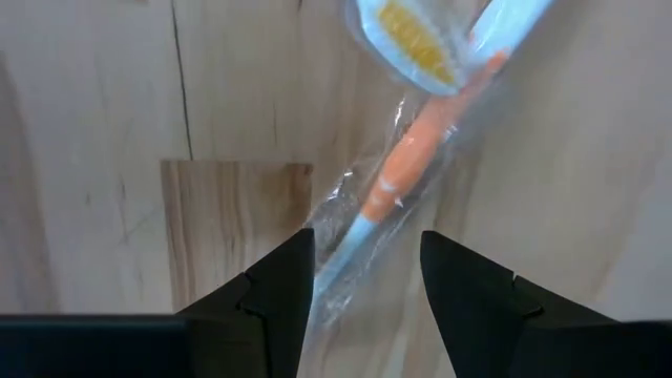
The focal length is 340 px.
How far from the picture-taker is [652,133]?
0.13 metres

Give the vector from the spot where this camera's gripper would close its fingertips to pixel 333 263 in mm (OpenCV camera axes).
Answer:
(-12, 6, 11)

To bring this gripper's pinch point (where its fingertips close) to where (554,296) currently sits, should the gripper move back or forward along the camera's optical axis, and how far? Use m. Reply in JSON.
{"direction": "back", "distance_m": 0.044}

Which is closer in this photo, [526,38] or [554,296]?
[554,296]

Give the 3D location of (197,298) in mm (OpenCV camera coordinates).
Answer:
(-47, 36, 115)

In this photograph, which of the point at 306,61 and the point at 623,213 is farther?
the point at 623,213

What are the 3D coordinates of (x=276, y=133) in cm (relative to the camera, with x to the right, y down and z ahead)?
(-1.8, -1.7, 10.2)

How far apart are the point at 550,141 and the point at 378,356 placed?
107 millimetres

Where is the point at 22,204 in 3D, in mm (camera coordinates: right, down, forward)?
(-88, 3, 94)

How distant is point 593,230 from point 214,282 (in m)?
0.15

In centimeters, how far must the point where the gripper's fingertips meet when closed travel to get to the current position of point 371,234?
1.1

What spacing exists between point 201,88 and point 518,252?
0.13 m

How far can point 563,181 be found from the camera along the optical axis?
130 mm

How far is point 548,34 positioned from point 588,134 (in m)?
0.04

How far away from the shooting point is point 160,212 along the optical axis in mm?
103

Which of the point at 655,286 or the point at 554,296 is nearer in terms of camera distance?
the point at 554,296

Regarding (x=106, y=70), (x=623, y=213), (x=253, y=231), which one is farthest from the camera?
(x=623, y=213)

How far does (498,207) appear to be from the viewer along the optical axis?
0.418 feet

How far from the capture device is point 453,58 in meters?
0.10

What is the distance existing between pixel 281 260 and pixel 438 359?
0.10 metres

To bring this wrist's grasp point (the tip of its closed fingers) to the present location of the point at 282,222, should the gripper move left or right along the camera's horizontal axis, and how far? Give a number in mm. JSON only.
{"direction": "left", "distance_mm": 28}

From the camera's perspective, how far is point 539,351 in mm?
54

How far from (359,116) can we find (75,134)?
8.0 cm

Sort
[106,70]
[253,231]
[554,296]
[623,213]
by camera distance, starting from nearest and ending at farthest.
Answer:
[554,296]
[106,70]
[253,231]
[623,213]

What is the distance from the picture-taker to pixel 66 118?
8.9cm

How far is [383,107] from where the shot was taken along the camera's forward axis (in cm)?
10.6

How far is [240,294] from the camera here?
0.07m
